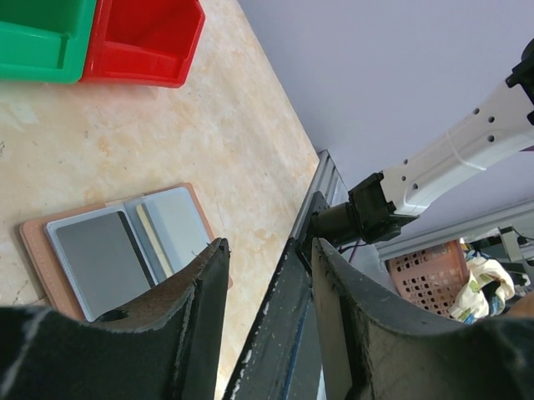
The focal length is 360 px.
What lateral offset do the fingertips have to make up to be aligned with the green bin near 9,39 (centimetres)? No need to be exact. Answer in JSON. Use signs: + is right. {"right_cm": -13}
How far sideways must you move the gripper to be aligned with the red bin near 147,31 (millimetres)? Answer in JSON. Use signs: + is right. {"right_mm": -112}
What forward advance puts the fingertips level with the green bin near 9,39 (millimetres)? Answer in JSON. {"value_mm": 100}
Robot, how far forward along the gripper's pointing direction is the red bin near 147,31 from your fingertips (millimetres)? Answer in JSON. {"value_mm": 246}
